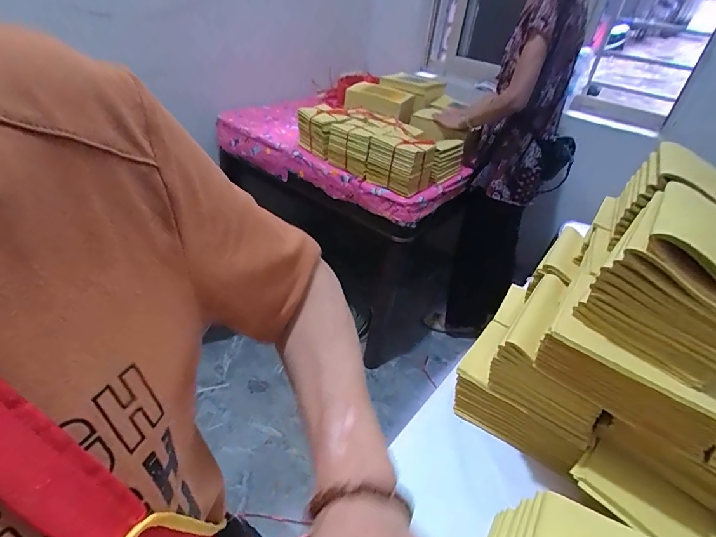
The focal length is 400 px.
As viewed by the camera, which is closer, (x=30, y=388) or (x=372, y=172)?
(x=30, y=388)

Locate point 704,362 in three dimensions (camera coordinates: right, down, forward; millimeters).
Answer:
(294, 79, 342)

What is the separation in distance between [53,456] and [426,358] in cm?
177.3

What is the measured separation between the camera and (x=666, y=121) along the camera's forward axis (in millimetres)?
1725

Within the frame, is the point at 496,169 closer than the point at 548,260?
No

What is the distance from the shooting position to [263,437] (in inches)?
57.43

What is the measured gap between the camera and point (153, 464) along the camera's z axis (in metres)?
0.18

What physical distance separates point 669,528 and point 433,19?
246.9cm

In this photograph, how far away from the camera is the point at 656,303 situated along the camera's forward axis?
1.134 feet

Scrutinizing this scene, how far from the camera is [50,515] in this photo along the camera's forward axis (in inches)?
5.62

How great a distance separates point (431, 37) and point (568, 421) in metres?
2.38

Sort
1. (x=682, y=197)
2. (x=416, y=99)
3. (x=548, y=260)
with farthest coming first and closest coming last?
(x=416, y=99) → (x=548, y=260) → (x=682, y=197)

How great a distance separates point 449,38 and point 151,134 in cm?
246.2

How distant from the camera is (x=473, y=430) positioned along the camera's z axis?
540 mm

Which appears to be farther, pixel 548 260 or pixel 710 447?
pixel 548 260

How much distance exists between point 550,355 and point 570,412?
0.08m

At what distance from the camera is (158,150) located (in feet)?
0.64

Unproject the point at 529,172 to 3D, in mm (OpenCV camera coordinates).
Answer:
(617, -344, 1452)

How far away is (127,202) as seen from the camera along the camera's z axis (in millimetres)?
182

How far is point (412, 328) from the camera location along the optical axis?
2.08 meters

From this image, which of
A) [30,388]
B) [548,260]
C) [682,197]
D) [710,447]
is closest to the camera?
[30,388]

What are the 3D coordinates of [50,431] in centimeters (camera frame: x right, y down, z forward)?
(-11.0, 5.9, 14.5)

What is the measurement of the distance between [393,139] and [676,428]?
1101mm
